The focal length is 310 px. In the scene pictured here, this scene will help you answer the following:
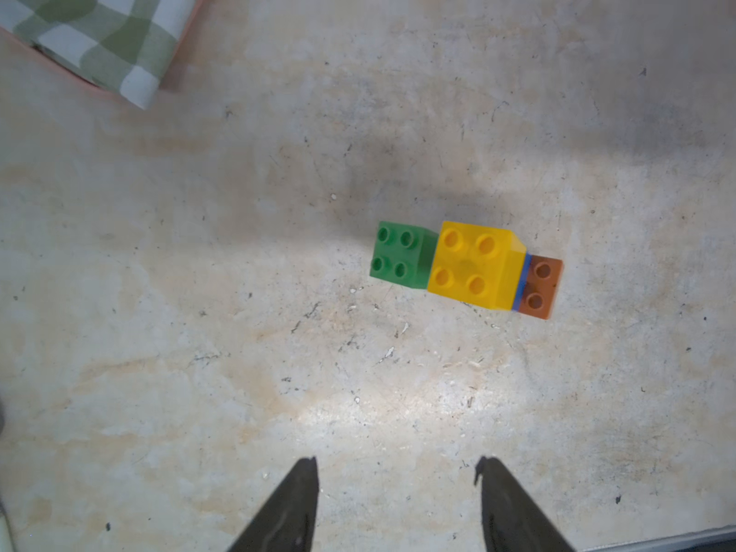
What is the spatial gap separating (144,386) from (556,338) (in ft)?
1.017

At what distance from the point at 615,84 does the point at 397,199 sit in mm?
185

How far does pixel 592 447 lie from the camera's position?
0.244 m

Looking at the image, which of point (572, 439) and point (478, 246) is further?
point (572, 439)

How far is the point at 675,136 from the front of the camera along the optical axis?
0.756 feet

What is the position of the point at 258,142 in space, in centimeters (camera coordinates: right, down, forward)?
(-7.3, -8.4, 21.7)

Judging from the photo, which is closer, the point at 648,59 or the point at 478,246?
the point at 478,246

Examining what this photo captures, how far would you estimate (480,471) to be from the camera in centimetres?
24.0

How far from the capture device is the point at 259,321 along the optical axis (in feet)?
0.738

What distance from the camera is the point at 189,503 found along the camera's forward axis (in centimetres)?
23.1

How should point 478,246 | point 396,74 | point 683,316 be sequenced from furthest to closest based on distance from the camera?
point 683,316
point 396,74
point 478,246

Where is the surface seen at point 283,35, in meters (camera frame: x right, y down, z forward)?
(-0.055, -0.148, 0.214)

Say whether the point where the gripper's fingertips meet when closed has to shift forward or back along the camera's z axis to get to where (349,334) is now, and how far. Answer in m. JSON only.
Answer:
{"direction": "forward", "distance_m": 0.135}

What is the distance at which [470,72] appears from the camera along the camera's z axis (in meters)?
0.221

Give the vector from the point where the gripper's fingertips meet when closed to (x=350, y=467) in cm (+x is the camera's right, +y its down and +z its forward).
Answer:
(-1.9, 8.5, 14.2)

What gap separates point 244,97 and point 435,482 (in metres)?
0.300

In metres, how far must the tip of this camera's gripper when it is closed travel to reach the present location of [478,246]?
0.084

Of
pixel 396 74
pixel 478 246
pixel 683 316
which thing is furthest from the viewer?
pixel 683 316

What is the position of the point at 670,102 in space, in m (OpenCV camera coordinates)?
(0.235, -0.126, 0.229)

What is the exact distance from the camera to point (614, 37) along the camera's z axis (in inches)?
8.80

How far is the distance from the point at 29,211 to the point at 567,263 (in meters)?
0.375

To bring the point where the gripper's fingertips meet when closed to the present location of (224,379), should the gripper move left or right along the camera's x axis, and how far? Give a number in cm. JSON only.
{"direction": "left", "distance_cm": 10.9}

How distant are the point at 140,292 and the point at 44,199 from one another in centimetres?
7.7

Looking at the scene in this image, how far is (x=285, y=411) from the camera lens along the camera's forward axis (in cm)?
23.0

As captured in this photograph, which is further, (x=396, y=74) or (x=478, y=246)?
(x=396, y=74)

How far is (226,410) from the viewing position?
228 mm

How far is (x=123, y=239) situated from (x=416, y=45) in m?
0.234
